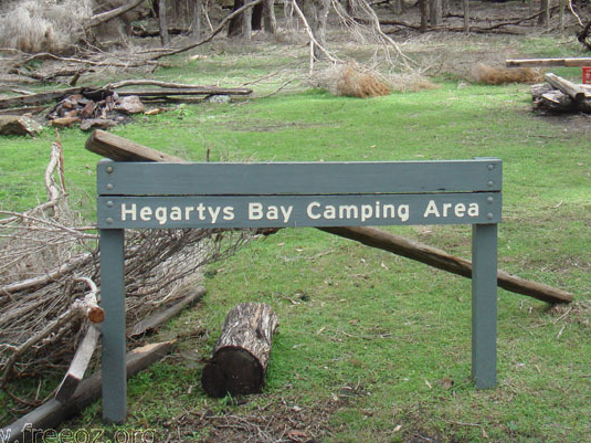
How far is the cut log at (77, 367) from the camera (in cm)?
316.8
